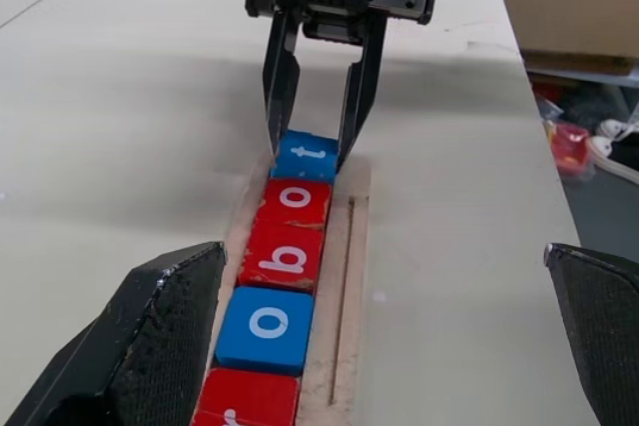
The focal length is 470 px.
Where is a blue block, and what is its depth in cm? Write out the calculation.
Location: (263, 337)
Edge pixels: (222, 324), (308, 336)
Span in pixels = √((308 − 222)² + (336 − 324)²) = 87 px
Actual span ≈ 3.2 cm
Depth = focal length × actual span / span in pixels = 470 × 3.2 / 87 = 17.3 cm
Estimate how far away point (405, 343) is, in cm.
18.4
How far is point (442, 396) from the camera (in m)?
0.170
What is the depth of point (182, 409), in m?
0.078
